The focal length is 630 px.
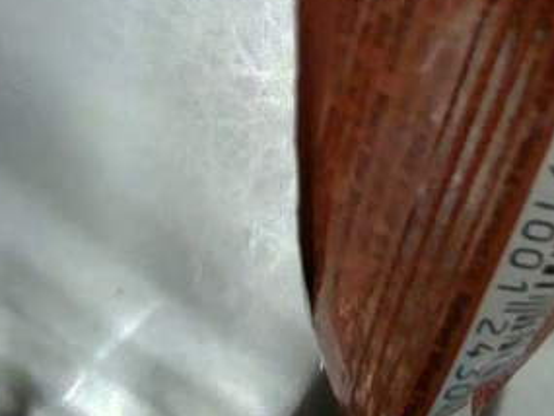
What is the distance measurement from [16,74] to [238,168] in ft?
0.124

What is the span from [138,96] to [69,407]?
0.081 metres

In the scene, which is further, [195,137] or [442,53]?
[195,137]

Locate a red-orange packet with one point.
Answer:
(451, 90)

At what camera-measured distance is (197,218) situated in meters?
0.112

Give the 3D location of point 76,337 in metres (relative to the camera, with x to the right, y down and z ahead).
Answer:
(-0.039, 0.026, 0.136)

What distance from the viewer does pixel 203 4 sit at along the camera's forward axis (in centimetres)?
9.0

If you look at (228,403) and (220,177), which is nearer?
(220,177)

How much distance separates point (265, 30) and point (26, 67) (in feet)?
0.132

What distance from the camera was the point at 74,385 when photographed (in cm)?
14.5

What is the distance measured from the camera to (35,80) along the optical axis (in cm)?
10.6

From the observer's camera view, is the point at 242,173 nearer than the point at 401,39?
No

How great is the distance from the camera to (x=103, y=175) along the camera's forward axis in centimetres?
11.2

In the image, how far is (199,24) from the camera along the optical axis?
9.2 centimetres

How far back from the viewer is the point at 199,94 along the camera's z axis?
0.098 meters

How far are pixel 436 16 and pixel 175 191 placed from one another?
2.09 inches

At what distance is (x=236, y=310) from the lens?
0.396 ft

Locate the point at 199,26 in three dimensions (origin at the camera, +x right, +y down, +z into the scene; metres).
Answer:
(-0.011, -0.026, 0.092)
